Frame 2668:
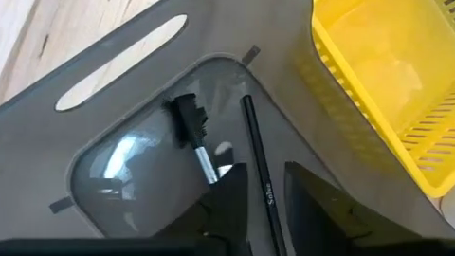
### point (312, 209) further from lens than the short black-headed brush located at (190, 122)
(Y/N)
N

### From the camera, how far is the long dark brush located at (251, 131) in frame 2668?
183 mm

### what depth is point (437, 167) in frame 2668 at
152 mm

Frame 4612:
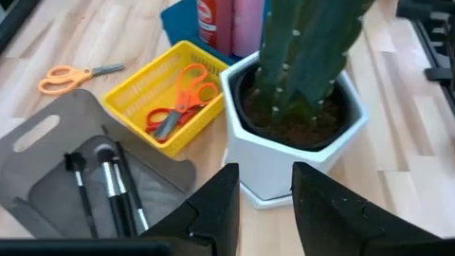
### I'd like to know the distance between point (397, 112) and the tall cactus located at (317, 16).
344 mm

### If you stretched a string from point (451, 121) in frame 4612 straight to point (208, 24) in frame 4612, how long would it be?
394 mm

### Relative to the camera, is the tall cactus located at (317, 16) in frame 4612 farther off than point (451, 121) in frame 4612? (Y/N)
N

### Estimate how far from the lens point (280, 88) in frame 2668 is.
178 mm

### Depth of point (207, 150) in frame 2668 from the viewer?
177 mm

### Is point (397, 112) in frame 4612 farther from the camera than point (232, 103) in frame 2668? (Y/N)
Y

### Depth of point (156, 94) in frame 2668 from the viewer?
172 mm

